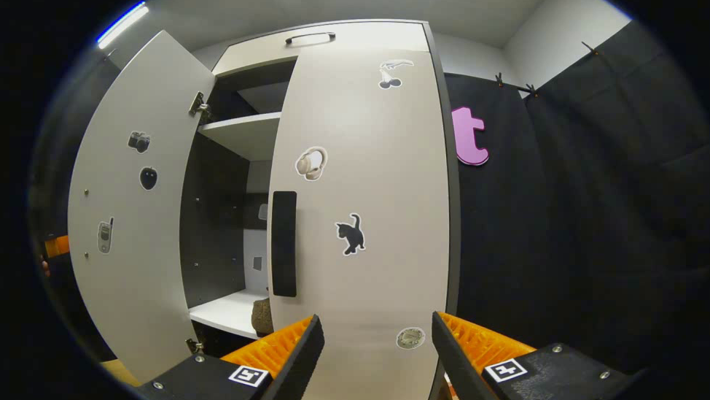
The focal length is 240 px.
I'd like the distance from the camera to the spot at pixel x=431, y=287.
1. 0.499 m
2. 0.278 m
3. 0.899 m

2.

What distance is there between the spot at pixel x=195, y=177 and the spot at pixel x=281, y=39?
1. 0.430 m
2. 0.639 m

1.

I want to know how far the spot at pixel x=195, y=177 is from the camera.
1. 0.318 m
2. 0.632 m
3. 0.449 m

3.

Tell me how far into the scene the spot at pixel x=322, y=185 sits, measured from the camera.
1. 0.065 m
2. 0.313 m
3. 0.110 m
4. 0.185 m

2.

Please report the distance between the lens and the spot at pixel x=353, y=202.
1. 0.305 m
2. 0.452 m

1.

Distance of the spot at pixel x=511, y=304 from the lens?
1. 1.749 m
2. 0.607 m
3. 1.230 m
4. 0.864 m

2.

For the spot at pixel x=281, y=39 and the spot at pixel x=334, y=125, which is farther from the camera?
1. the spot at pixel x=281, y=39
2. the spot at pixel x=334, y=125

1.

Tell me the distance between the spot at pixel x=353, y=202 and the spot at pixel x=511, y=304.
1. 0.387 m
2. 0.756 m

2.

